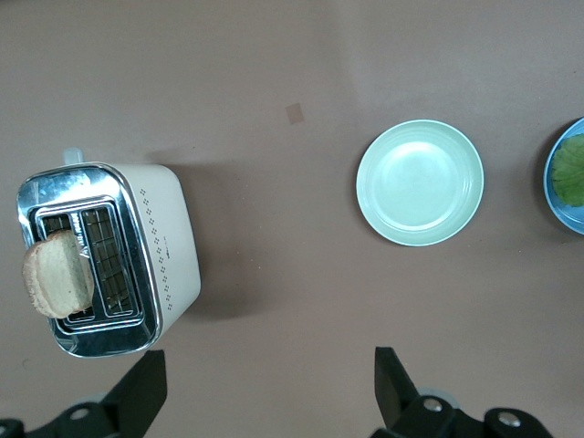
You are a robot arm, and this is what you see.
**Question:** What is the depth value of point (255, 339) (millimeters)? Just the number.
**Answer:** 636

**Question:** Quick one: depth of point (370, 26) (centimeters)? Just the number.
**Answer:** 54.5

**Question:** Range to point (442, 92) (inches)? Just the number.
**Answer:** 21.8

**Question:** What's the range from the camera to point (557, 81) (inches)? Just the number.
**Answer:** 21.3

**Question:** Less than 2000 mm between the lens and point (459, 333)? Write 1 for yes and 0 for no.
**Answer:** 1

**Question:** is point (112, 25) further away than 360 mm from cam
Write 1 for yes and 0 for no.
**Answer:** 1

